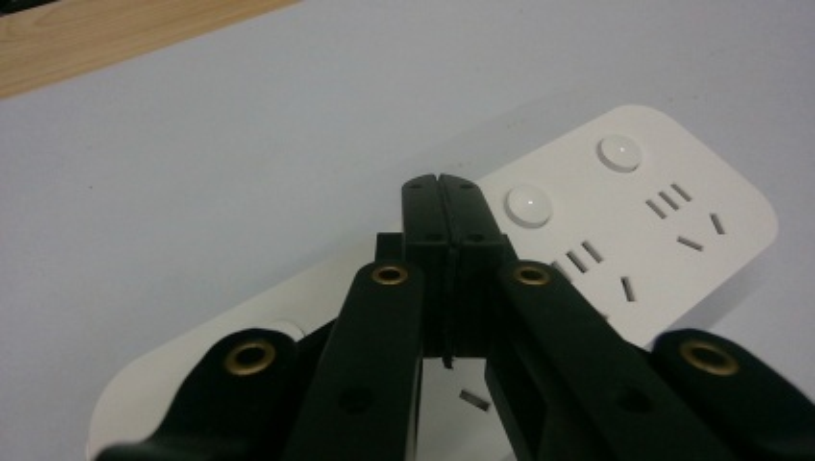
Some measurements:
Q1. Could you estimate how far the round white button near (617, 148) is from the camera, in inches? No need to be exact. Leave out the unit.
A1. 6

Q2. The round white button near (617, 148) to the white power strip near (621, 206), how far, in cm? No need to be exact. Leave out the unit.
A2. 2

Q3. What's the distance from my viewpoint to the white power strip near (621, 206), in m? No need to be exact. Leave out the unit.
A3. 0.14

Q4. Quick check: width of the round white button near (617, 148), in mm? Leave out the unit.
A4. 15

